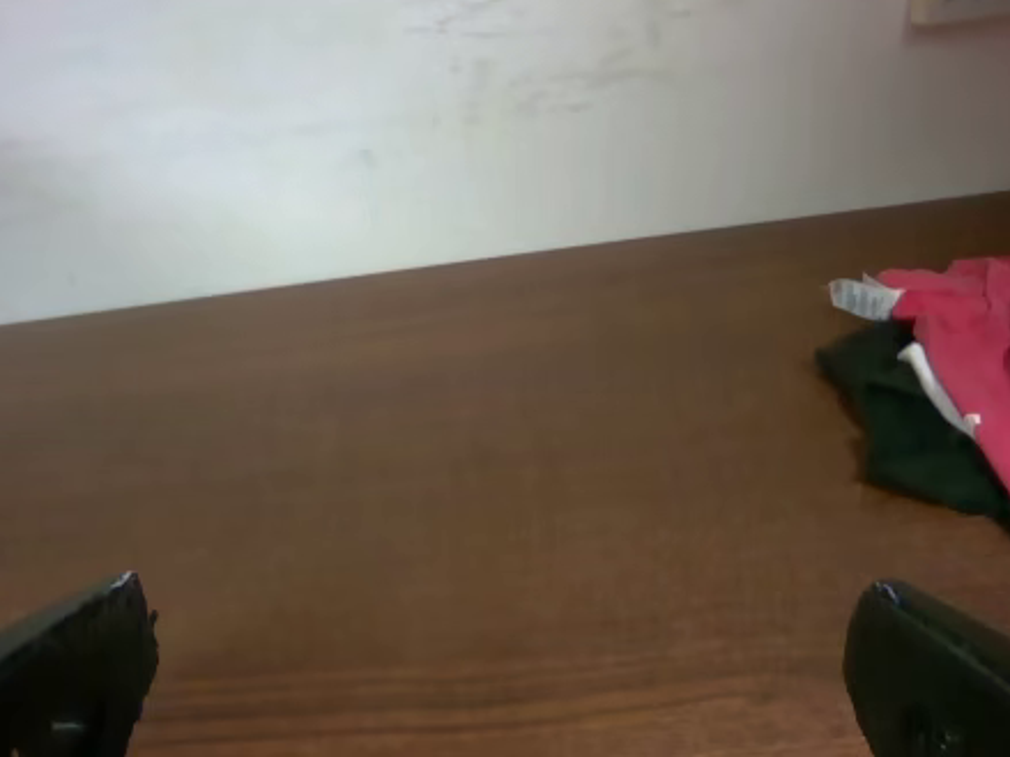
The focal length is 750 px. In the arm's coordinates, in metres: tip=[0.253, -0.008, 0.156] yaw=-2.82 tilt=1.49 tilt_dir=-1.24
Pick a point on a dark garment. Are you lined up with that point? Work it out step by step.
Dark garment: pixel (928, 465)
Spot straight below the gripper: below the image
Offset right in the image ≈ 0.173 m
Offset up in the image ≈ 0.201 m
Image right, in the arm's axes = (cos(yaw), sin(yaw)) = (cos(-2.82), sin(-2.82)) = (-0.949, -0.316)
Image up, in the arm's axes = (-sin(yaw), cos(yaw)) = (0.316, -0.949)
Move = offset right * image right + offset up * image up = 0.173 * (-0.949, -0.316) + 0.201 * (0.316, -0.949) = (-0.101, -0.245) m
Target = tip + move = (0.253, -0.008) + (-0.101, -0.245) = (0.152, -0.253) m
Length of the move = sqrt((-0.101)^2 + (-0.245)^2) = 0.265 m
Lined up (within 0.02 m)? 0.265 >= 0.02, so no
